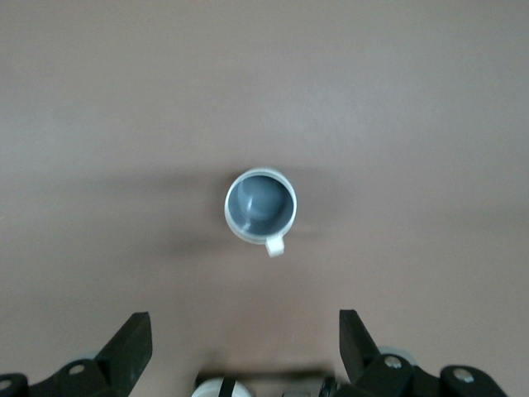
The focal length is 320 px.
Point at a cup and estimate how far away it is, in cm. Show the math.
Pixel: (261, 202)
Endpoints: (249, 241), (273, 168)
Size in the image = sqrt((273 - 249)^2 + (241 - 168)^2) = 77 px
Real size ≈ 10.3 cm
Depth = focal length * real size / size in the image = 320 * 10.3 / 77 = 42.8 cm
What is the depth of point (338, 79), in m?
0.42
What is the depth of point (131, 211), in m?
0.47
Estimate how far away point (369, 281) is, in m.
0.48
